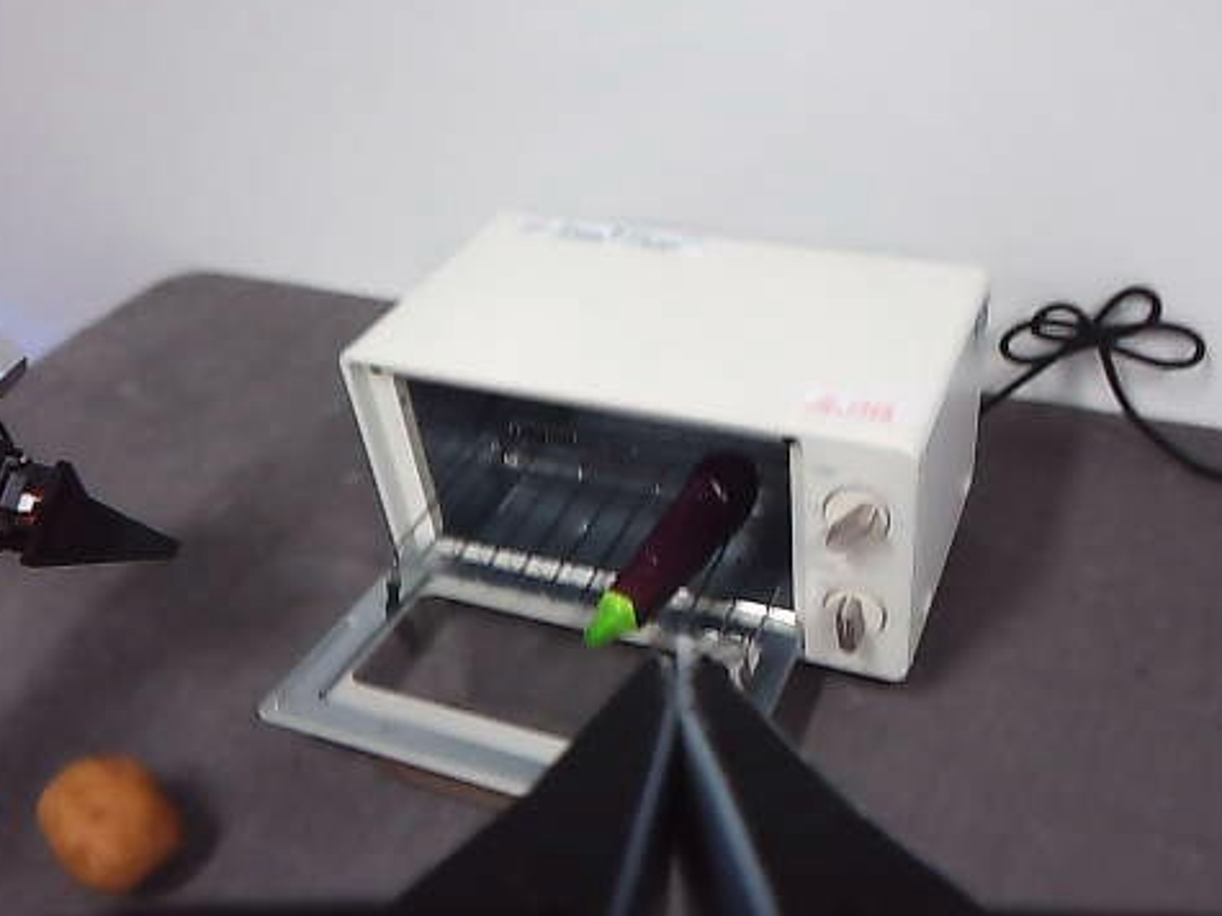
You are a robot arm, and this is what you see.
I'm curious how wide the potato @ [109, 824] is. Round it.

0.08 metres

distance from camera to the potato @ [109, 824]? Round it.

0.62 metres

